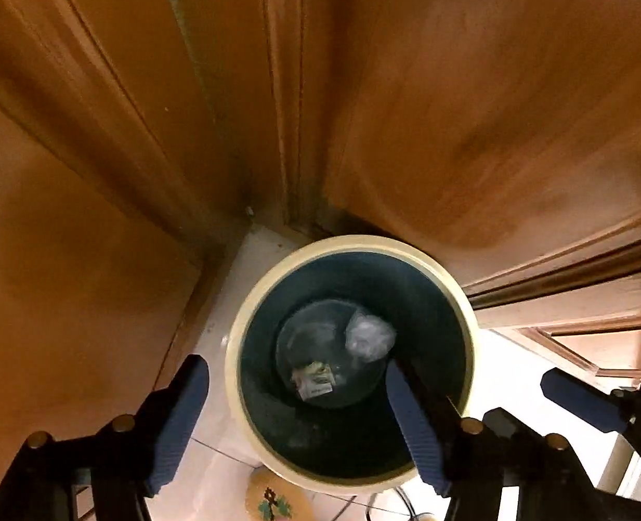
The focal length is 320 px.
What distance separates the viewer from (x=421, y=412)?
0.282ft

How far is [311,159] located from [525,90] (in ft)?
0.558

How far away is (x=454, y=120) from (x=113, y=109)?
173 millimetres

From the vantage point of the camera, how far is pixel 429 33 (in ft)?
0.329

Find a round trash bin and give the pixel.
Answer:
[238, 343]

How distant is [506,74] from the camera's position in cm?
9.9

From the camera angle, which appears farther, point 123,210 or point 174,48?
point 123,210

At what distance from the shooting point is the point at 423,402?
0.293 feet

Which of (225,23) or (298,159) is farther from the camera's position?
(298,159)

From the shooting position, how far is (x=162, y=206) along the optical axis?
0.225 m

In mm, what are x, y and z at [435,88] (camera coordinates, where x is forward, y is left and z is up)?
(127, -55, 80)

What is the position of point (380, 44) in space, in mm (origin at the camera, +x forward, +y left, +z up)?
(117, -28, 96)

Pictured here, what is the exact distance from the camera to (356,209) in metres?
0.291

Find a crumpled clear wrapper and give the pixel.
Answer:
(369,334)

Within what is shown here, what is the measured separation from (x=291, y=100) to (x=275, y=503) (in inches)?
20.74

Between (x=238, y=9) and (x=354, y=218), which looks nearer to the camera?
(x=238, y=9)

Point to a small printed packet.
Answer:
[315, 381]

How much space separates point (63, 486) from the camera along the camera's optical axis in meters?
0.046

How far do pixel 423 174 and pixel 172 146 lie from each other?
0.171m

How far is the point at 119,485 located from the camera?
0.162ft
